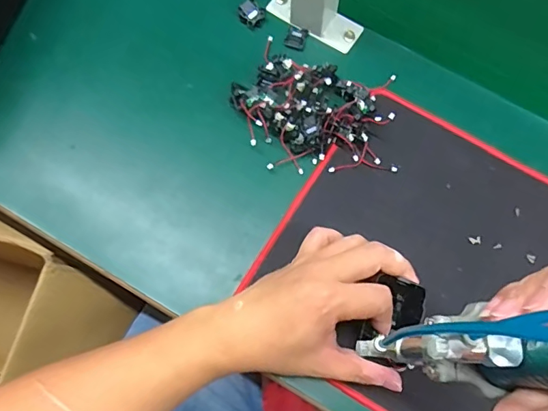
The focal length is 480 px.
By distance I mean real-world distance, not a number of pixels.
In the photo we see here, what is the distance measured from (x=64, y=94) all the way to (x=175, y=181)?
14.1cm

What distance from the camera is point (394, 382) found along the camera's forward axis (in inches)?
14.10

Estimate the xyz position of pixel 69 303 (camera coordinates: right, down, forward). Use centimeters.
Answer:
(-23.7, 11.4, 57.2)

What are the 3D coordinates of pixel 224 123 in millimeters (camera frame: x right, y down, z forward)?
(-47, -78, 458)

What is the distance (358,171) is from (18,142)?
1.067 ft

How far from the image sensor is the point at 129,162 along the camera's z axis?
457mm

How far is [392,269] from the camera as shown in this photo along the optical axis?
370mm

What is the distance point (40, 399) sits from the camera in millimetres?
338

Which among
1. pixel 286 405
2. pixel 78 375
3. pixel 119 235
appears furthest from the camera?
pixel 286 405

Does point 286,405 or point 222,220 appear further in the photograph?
point 286,405

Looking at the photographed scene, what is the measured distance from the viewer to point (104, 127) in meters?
0.464

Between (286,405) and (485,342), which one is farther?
(286,405)

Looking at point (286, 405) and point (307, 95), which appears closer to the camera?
point (307, 95)

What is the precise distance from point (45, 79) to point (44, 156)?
0.270 ft

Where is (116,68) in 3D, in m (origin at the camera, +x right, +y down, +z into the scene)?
(-0.155, -0.135, 0.481)

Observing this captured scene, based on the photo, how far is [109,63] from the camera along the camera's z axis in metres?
0.482

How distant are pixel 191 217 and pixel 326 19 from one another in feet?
0.778

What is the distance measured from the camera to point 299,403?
968 mm

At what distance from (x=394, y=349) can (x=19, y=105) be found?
1.365 ft

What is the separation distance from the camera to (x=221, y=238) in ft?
1.420

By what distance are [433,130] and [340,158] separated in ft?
0.324

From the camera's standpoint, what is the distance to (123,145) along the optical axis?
46.0 centimetres

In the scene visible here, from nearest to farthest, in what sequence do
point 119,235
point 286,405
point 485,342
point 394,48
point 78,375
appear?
point 485,342, point 78,375, point 119,235, point 394,48, point 286,405
